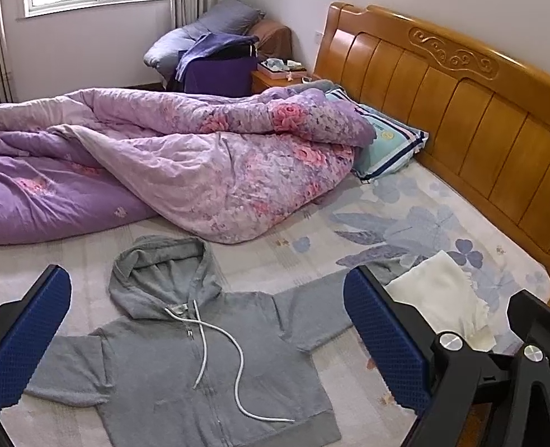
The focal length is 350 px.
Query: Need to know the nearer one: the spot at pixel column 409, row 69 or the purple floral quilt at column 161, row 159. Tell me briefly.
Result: The purple floral quilt at column 161, row 159 is nearer the lens.
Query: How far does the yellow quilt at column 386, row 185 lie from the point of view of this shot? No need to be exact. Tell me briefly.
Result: I can't see the yellow quilt here.
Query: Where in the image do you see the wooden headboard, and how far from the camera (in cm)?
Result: column 475, row 125, 117cm
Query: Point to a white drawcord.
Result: column 236, row 387
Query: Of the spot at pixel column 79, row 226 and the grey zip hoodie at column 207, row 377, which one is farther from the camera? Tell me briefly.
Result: The spot at pixel column 79, row 226, by depth.
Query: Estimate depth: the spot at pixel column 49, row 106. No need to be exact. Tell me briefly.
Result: It's roughly 111cm from the lens.
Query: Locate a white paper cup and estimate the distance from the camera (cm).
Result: I don't see any white paper cup in this image.
